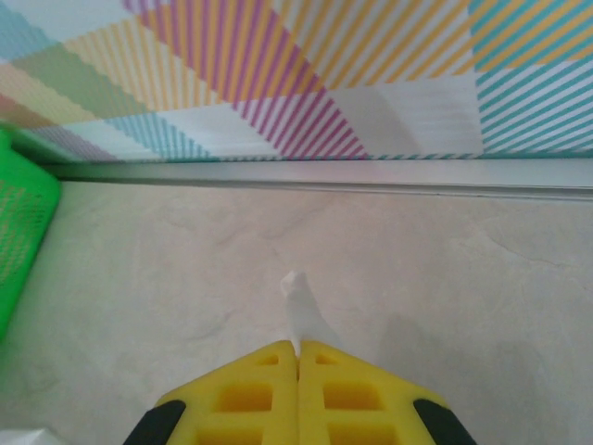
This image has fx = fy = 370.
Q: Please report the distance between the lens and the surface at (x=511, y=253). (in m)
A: roughly 0.225 metres
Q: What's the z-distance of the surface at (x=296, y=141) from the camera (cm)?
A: roughly 31.5 centimetres
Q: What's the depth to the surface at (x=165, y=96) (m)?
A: roughly 0.295 metres
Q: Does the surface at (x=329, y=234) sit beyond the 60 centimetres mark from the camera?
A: no
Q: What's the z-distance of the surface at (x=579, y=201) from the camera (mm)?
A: roughly 217 millimetres
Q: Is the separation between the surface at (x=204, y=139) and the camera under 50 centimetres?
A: yes
